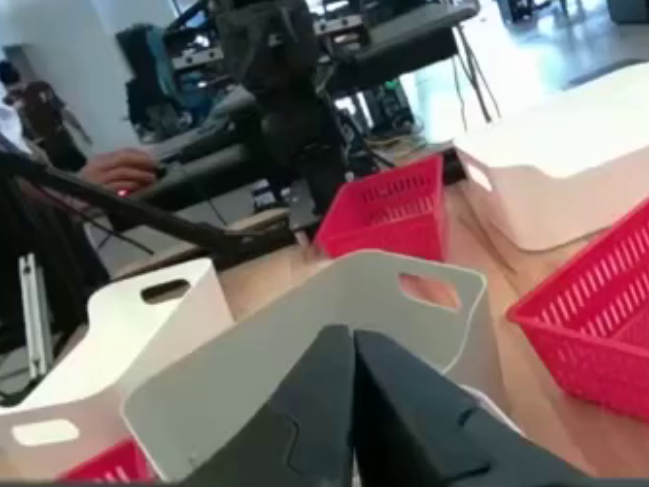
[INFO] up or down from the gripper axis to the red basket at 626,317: down
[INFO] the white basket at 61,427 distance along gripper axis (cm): 25.7
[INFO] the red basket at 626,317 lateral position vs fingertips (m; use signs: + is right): 0.193
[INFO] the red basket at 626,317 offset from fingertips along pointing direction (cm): 25.3
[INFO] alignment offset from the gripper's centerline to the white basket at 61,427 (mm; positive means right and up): [-172, -212]
